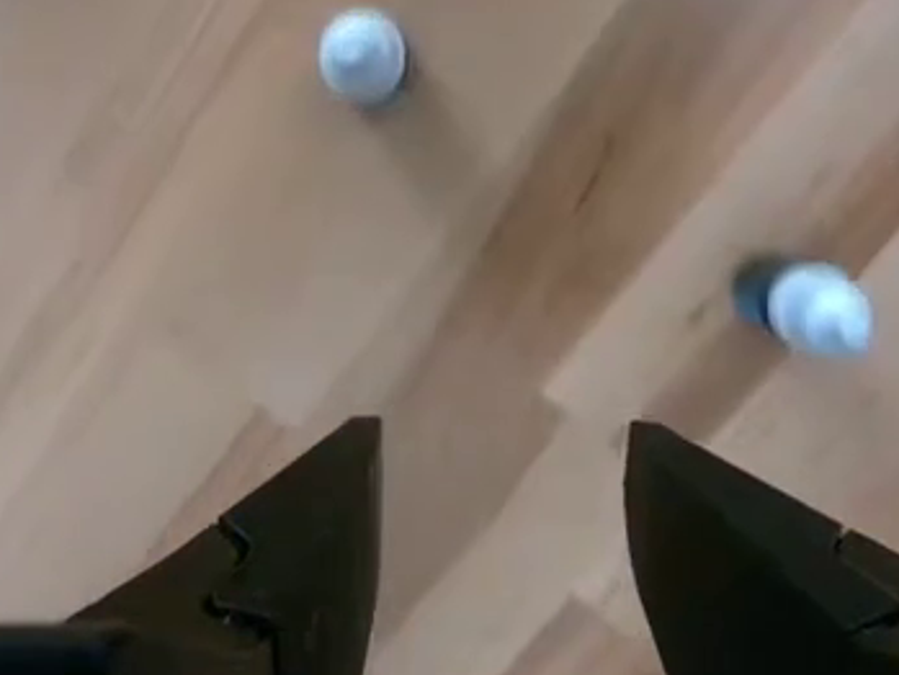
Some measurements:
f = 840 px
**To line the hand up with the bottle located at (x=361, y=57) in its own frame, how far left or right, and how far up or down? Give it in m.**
0.026m left / 0.048m up

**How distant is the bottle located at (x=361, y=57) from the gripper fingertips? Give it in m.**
0.091m

